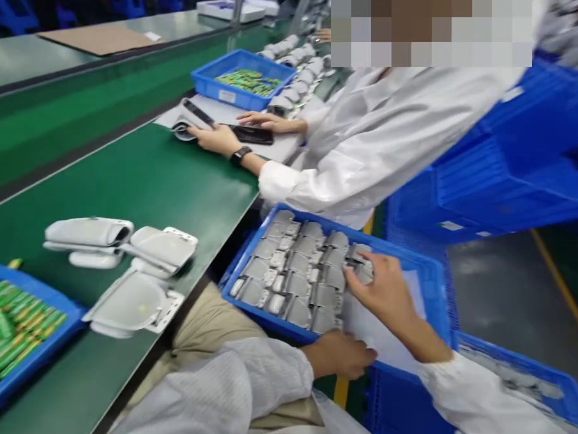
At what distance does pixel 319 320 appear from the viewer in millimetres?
505

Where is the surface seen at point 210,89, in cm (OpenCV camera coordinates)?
(-22.6, -49.1, 57.0)

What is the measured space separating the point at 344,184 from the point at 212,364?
41.1 centimetres

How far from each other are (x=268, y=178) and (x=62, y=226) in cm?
34.6

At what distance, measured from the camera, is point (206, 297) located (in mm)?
386

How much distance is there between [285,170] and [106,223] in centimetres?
33.8

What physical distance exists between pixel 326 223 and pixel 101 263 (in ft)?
2.01

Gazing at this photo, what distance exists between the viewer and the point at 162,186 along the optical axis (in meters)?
0.44

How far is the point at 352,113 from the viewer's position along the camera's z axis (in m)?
0.48

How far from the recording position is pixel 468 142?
62.79 inches

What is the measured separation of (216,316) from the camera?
35.5 cm

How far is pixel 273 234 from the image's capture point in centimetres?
57.6

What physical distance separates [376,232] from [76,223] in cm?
182.2

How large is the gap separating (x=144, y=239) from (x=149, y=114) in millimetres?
571

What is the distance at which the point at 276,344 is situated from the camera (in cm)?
36.1

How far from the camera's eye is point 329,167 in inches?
15.96

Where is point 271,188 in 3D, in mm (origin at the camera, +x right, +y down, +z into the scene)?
(-37, -76, 419)

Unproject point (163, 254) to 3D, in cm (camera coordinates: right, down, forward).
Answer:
(-14.8, 6.1, 20.9)
